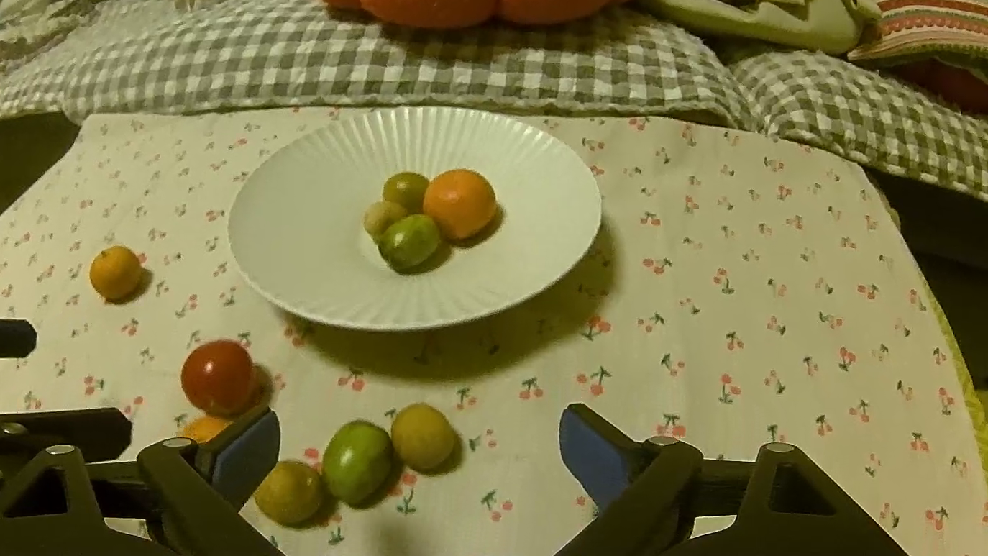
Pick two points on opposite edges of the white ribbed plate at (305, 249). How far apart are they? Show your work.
Physical span ~ 20.5 cm
Edge pixels: (228, 219), (601, 219)
Apparent span = 601 - 228 = 373 px
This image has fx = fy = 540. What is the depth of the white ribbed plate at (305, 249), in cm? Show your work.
Distance = focal length * physical span / apparent span = 540 * 20.5 / 373 = 29.7 cm
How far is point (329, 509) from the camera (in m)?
0.206
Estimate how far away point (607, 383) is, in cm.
23.9
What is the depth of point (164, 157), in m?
0.445
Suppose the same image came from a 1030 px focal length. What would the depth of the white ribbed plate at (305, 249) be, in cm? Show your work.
Distance = focal length * physical span / apparent span = 1030 * 20.5 / 373 = 56.6 cm
